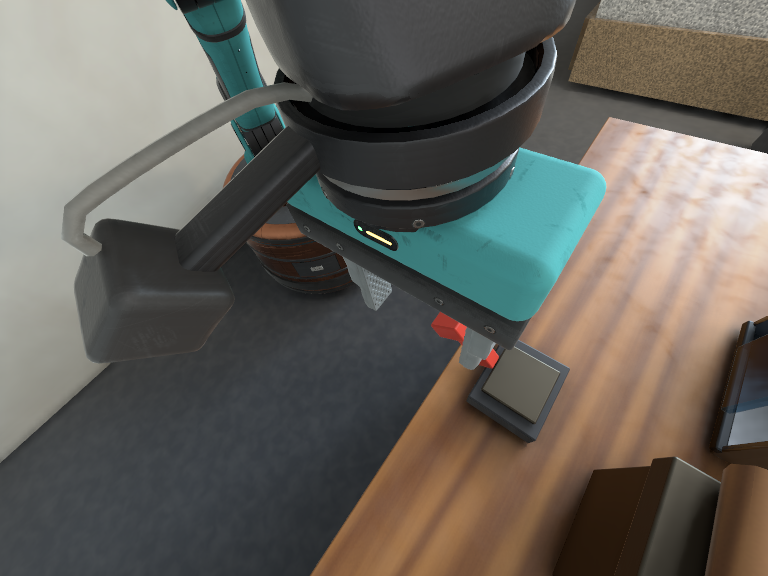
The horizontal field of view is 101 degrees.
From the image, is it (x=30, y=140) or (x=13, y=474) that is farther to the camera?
(x=13, y=474)

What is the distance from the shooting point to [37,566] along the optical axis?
1.003 metres

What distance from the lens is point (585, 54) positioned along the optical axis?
1.749 meters

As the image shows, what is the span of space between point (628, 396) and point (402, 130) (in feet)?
1.251

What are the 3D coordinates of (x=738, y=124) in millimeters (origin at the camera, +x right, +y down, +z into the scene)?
(1782, -822, 1603)

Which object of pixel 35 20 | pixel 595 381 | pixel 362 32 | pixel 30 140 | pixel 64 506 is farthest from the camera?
pixel 64 506

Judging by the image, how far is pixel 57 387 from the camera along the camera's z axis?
122.6 centimetres

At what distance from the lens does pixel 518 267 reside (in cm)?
8.1

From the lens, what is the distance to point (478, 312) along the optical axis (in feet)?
0.354

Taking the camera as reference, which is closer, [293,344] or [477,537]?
[477,537]

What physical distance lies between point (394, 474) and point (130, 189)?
1.313 m

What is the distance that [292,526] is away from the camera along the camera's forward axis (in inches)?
38.30

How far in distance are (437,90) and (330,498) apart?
1.181m

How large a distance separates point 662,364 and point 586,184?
35.9cm

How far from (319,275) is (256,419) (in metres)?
0.569

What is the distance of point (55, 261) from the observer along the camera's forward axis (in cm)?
104.2

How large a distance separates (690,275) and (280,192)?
19.68 inches

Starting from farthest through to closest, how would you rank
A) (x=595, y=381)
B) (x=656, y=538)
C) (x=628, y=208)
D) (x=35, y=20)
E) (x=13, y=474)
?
(x=13, y=474), (x=35, y=20), (x=628, y=208), (x=595, y=381), (x=656, y=538)

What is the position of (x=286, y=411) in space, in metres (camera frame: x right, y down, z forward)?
(-0.353, 0.447, 1.153)

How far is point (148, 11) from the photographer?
0.944 metres

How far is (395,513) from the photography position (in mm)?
299

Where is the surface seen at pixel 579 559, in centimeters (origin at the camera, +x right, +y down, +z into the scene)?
(14.6, 20.3, 23.8)
